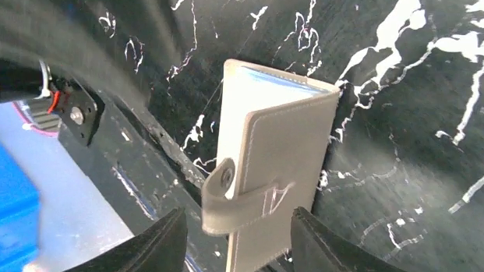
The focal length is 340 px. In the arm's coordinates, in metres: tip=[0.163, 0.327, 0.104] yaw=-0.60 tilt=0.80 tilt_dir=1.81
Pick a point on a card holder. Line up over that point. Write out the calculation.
Card holder: pixel (272, 177)
Where the gripper would land: (289, 179)
Offset right in the picture ≈ -0.004 m
Offset up in the picture ≈ 0.004 m
Picture right, in the arm's axes = (cos(yaw), sin(yaw)) = (cos(-0.60), sin(-0.60)) = (0.825, -0.565)
Picture up, in the arm's axes = (-sin(yaw), cos(yaw)) = (0.565, 0.825)
Move = offset right × picture right + offset up × picture up = -0.004 × (0.825, -0.565) + 0.004 × (0.565, 0.825) = (-0.001, 0.006) m
Goal = tip + move = (0.163, 0.327) + (-0.001, 0.006) = (0.162, 0.333) m
Distance to move = √((-0.001)² + 0.006²) = 0.006 m
Lined up before moving (within 0.02 m)? 0.006 < 0.02, so yes
